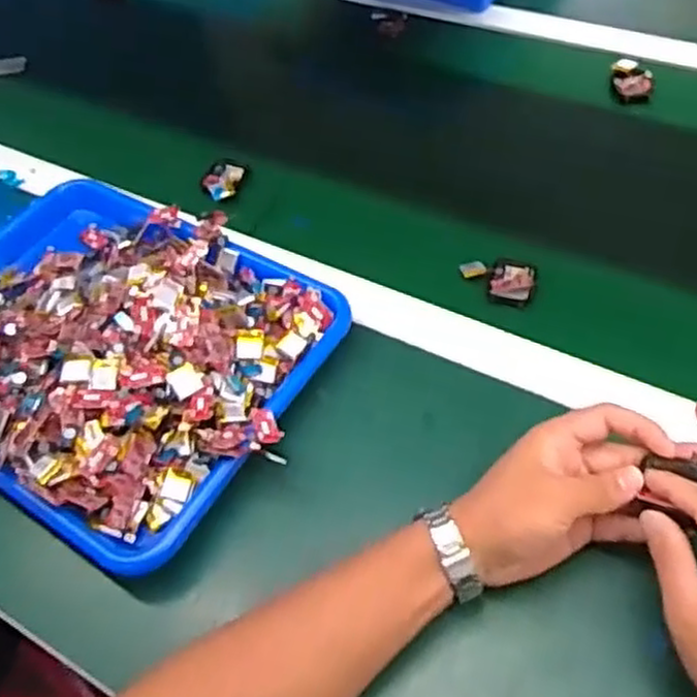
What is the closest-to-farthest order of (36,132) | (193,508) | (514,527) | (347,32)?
(514,527)
(193,508)
(36,132)
(347,32)

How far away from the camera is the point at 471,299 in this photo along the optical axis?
1.987 ft

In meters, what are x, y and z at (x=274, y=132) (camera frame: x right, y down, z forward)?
(-0.112, -0.327, 1.124)

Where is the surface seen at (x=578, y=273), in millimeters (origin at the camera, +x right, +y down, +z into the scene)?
(187, -62, 605)

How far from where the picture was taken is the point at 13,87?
32.42 inches

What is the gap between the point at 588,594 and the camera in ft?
1.529

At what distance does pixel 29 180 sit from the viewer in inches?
29.44

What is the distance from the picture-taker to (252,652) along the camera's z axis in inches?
16.84

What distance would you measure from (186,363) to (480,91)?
0.780m

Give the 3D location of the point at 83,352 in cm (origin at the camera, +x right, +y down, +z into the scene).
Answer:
(-18.7, 0.1, 54.6)

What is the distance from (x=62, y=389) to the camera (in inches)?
21.22

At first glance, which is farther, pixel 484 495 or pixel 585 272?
pixel 585 272

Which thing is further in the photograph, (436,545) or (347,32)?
(347,32)

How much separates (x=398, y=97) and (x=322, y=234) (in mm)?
574

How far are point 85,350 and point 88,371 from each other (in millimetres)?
16

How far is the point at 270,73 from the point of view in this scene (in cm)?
109.5

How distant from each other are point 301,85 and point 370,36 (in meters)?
0.125

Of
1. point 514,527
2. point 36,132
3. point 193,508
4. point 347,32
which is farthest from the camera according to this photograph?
point 347,32

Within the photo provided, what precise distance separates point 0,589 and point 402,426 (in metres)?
0.357

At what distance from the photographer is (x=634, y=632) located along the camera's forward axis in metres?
0.449

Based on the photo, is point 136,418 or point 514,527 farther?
point 136,418

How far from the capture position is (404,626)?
1.435 ft

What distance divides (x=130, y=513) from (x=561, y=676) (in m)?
0.280
